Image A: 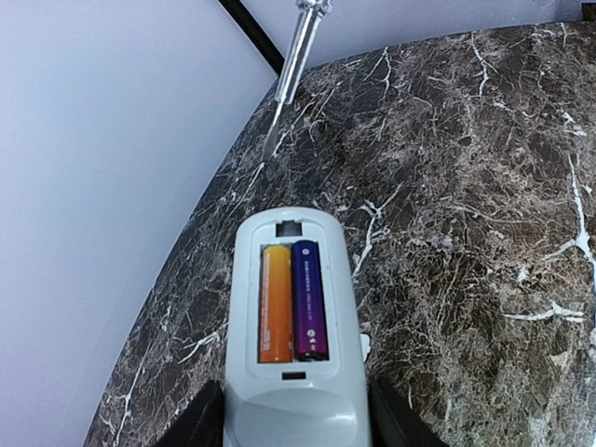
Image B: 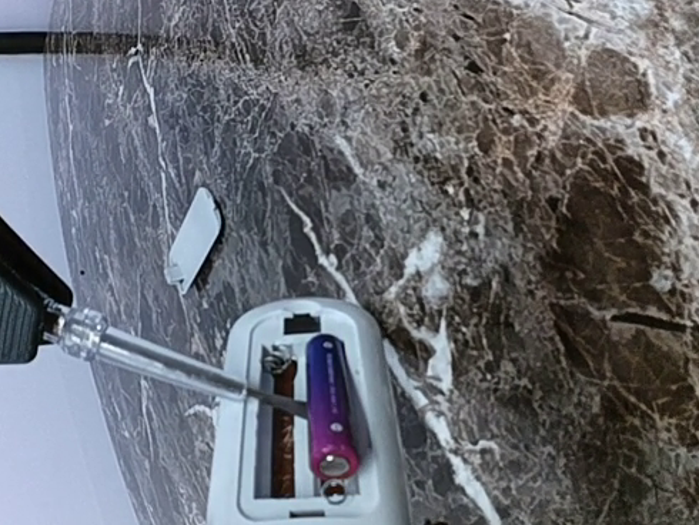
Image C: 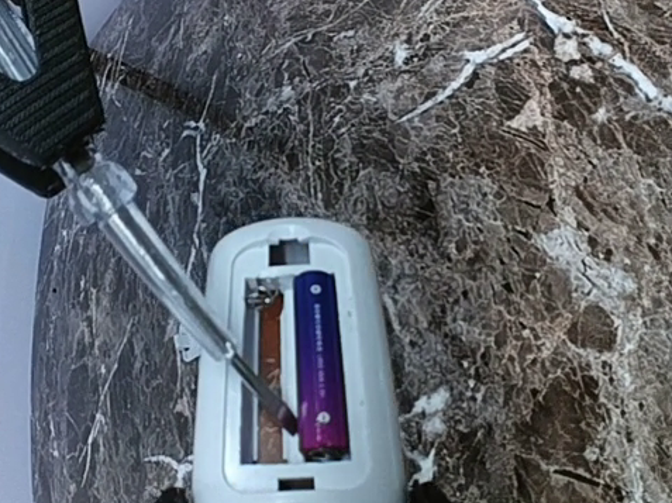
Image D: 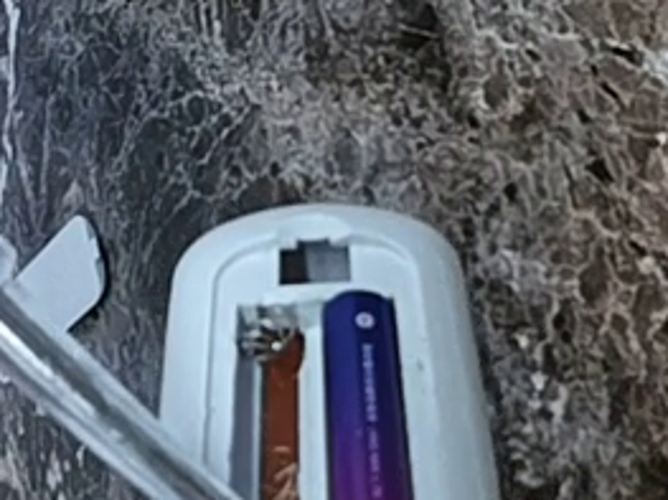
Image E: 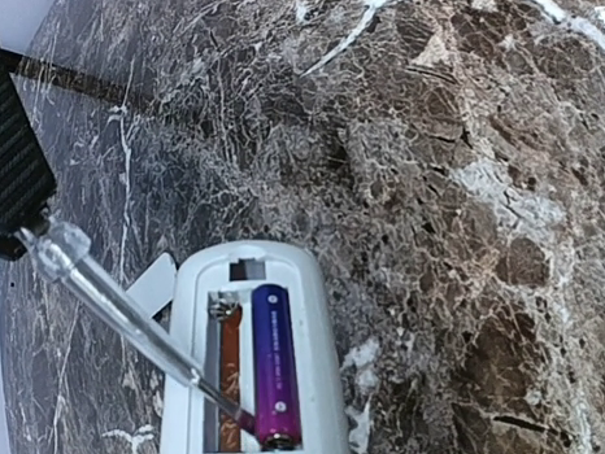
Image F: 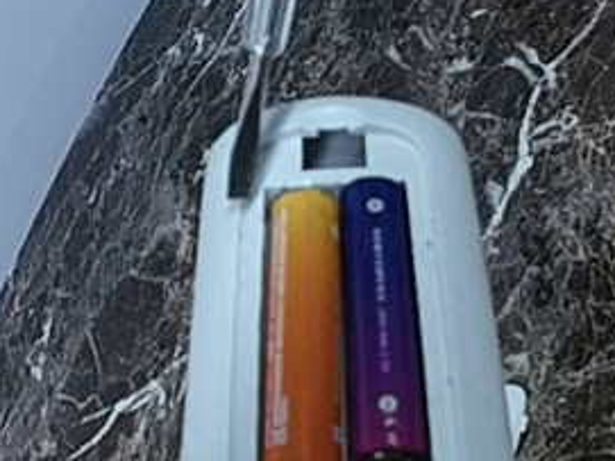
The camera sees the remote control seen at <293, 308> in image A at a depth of 10.0 cm.
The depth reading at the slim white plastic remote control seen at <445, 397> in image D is 10.7 cm.
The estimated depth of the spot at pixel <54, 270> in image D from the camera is 24.0 cm.
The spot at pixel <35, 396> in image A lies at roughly 37.7 cm from the camera.
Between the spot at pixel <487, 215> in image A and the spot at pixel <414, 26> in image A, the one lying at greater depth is the spot at pixel <414, 26> in image A.
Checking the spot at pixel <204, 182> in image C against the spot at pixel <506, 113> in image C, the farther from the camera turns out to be the spot at pixel <204, 182> in image C.
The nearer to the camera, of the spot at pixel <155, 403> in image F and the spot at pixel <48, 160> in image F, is the spot at pixel <155, 403> in image F.
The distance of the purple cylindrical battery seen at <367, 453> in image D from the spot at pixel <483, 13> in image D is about 9.3 cm.
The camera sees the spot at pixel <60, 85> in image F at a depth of 59.2 cm.
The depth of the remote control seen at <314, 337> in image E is 10.6 cm.
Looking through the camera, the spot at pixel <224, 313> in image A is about 39.2 cm away.
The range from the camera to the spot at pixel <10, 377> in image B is 47.6 cm.
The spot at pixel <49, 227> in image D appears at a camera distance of 25.2 cm.
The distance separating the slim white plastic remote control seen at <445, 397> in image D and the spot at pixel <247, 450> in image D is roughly 2.5 cm.
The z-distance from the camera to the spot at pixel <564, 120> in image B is 9.8 cm.
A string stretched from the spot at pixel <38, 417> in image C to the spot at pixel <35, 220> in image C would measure 29.1 cm.
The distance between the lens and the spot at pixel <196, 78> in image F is 50.1 cm.
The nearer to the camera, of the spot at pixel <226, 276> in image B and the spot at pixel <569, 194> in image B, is the spot at pixel <569, 194> in image B.
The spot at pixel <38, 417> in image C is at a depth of 44.7 cm.
